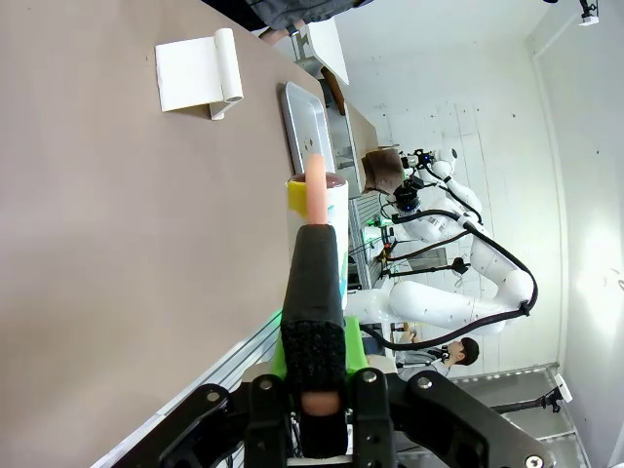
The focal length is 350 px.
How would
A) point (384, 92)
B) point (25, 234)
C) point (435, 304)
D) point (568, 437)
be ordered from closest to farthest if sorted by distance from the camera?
point (25, 234), point (435, 304), point (568, 437), point (384, 92)

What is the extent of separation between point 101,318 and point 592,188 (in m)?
3.426

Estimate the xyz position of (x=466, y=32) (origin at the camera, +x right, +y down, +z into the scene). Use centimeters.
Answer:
(156.7, -233.0, 301.3)

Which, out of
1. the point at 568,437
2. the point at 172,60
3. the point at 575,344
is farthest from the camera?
the point at 575,344

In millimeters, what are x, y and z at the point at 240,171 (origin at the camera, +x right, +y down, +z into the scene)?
(-138, -142, 596)

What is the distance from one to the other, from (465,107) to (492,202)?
3.643ft

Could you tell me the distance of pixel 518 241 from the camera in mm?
3537

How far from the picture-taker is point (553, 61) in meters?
2.532

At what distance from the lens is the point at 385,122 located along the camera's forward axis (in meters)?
3.955

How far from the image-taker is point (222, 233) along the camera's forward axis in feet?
1.740

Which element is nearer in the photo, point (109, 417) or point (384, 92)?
point (109, 417)

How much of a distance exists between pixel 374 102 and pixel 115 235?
162.76 inches

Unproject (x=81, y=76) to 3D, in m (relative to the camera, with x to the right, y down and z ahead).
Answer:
(-0.254, -0.188, 0.283)

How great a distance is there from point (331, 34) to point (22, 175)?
1.714m

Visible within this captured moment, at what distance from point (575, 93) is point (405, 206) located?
2.630 metres

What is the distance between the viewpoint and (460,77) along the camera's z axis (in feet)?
11.261

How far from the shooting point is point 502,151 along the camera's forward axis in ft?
11.262

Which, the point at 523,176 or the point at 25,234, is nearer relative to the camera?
the point at 25,234

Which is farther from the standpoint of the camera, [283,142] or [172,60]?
[283,142]

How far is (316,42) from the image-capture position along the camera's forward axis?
1.272m

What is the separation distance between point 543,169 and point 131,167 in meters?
4.002

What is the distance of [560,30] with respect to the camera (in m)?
2.161

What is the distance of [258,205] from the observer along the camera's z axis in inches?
25.65
